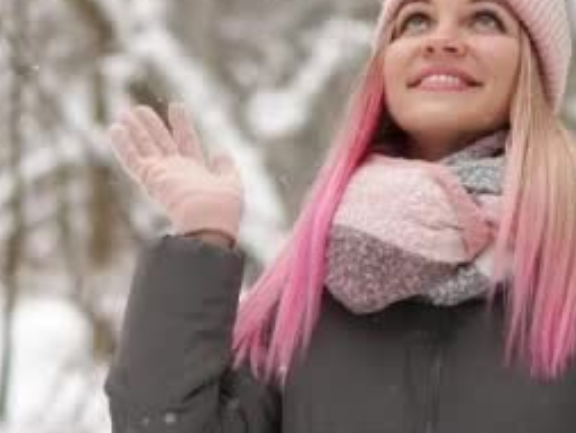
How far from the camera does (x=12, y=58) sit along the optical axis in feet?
13.9

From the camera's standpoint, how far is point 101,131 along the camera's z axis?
5.59m

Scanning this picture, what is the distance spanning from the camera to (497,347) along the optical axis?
1.77 m

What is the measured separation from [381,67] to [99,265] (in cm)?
569

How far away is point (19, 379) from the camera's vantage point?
10.8 metres

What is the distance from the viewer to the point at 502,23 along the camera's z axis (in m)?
2.04

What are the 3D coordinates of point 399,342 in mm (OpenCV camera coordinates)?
(172, 195, 1807)

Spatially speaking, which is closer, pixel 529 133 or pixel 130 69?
pixel 529 133

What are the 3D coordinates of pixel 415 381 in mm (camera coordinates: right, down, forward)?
(192, 249, 1766)

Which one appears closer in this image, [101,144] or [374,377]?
[374,377]

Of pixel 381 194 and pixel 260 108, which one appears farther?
pixel 260 108

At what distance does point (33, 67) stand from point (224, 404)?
3.00 metres

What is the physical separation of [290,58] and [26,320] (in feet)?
20.4

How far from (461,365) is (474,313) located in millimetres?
88

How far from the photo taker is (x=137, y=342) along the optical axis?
5.78 feet

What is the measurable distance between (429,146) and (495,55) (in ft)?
0.67

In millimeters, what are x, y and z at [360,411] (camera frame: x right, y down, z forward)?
(110, 296, 1780)

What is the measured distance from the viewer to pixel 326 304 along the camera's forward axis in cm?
191

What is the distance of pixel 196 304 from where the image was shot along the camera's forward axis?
1755 millimetres

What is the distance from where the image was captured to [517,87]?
6.60 feet

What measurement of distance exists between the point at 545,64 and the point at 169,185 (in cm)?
71

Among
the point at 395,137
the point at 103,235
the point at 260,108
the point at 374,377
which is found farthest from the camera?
the point at 103,235

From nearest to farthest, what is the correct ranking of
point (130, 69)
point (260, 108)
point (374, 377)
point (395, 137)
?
1. point (374, 377)
2. point (395, 137)
3. point (130, 69)
4. point (260, 108)
